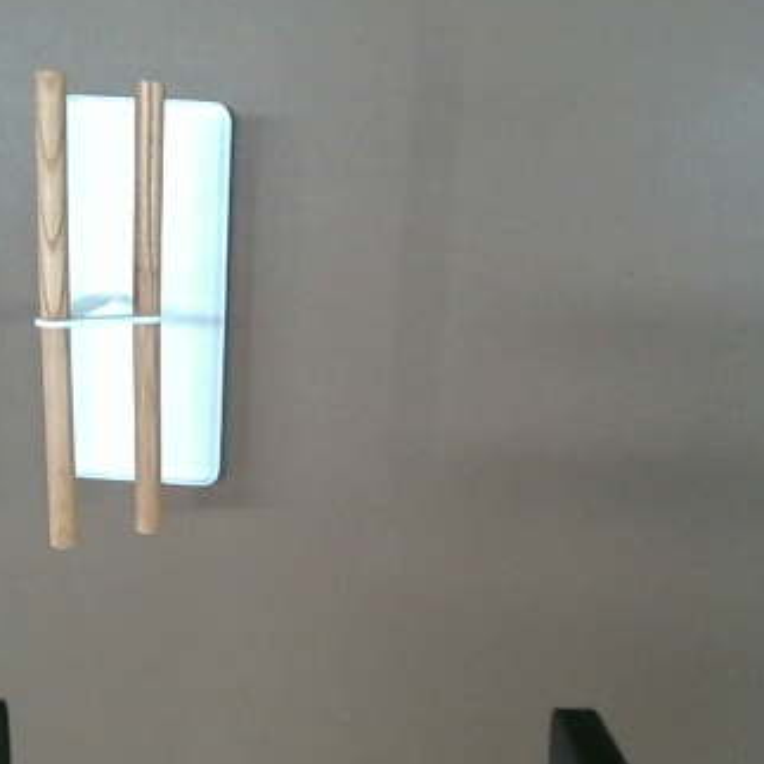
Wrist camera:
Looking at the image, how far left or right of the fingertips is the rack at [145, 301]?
3.6 in left
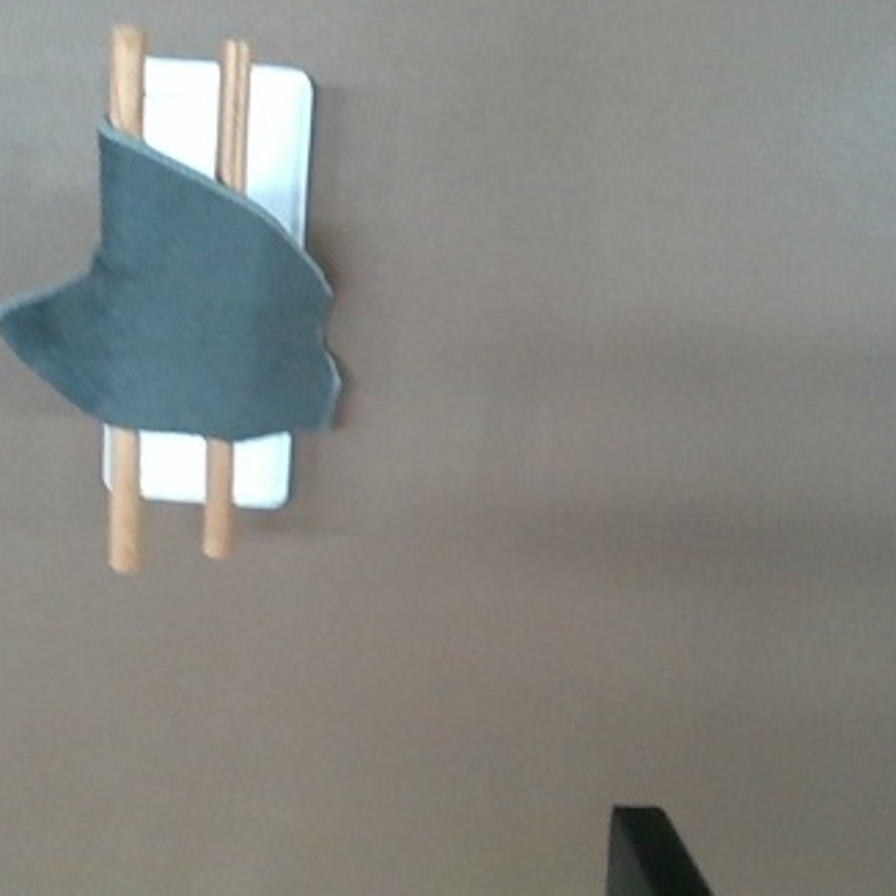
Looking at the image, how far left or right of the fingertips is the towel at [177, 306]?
2.9 in left
